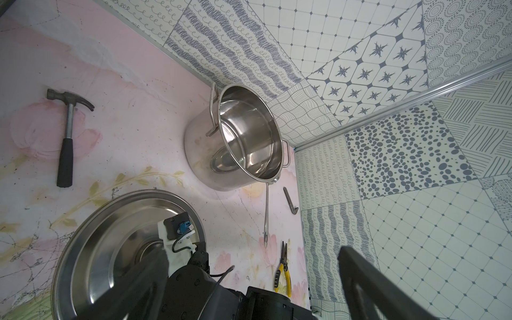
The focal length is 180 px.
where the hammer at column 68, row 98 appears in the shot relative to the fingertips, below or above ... above
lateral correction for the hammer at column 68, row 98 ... left
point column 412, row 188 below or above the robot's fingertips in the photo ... above
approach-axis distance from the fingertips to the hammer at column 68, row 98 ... 0.28 m
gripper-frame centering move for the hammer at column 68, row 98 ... 0.35 m to the left and 0.03 m up
